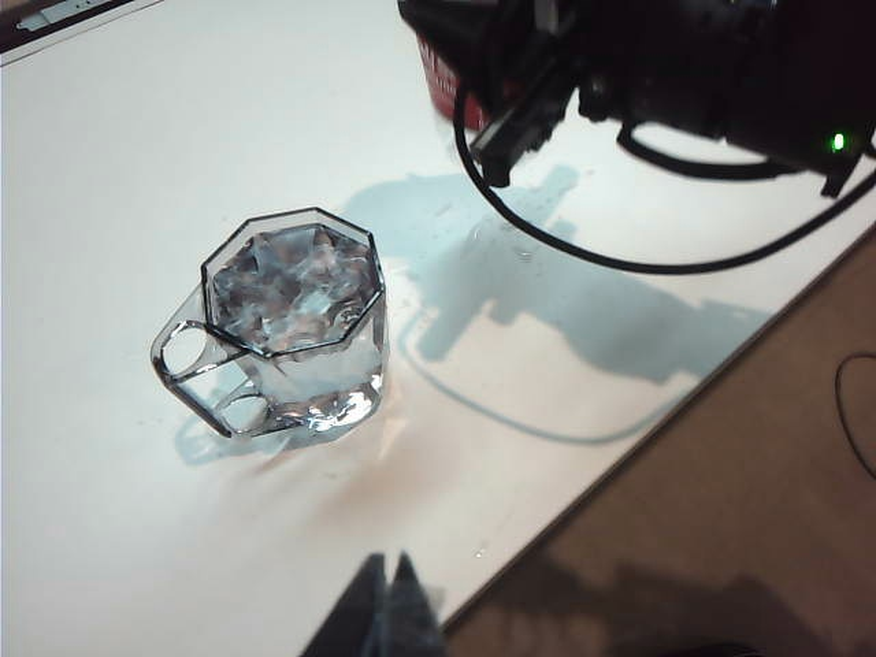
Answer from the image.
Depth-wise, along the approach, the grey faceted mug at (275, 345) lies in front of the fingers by 17.2 cm.
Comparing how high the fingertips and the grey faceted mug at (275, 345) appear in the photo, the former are lower.
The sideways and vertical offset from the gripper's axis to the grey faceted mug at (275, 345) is 6.9 cm to the left and 6.0 cm down.
